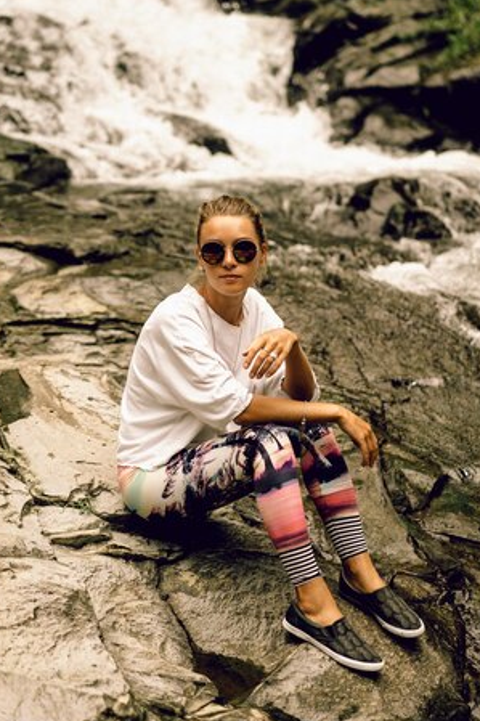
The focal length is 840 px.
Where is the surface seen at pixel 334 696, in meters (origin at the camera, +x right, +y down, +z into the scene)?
(0.33, 1.16, 3.00)

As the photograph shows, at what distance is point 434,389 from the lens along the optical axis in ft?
18.5

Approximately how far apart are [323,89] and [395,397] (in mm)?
8525

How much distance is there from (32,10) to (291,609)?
43.4ft

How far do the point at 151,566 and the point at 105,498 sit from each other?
455 mm

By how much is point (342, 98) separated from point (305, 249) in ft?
17.0

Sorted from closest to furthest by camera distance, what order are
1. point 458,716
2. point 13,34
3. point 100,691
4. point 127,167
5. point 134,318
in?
point 100,691, point 458,716, point 134,318, point 127,167, point 13,34

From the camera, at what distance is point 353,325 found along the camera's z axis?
21.1ft

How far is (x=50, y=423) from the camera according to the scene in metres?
4.31

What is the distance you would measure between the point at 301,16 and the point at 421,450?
37.6ft

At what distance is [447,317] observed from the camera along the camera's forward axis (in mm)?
6661

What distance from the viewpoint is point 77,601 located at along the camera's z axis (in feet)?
9.81

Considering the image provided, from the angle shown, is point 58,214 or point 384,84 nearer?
point 58,214

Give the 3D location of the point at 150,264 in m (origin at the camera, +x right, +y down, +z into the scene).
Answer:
(-0.77, -0.83, 7.13)

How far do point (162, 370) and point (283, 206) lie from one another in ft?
20.6

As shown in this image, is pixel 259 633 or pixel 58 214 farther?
pixel 58 214

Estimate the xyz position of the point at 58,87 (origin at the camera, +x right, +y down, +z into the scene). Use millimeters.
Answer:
(-2717, -4087, 12287)

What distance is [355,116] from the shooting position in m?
11.9

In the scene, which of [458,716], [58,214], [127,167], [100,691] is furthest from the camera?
[127,167]

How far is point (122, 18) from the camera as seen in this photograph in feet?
48.5

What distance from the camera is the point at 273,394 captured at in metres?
3.73

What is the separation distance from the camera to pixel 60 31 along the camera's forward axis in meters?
13.5

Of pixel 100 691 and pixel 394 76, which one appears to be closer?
pixel 100 691
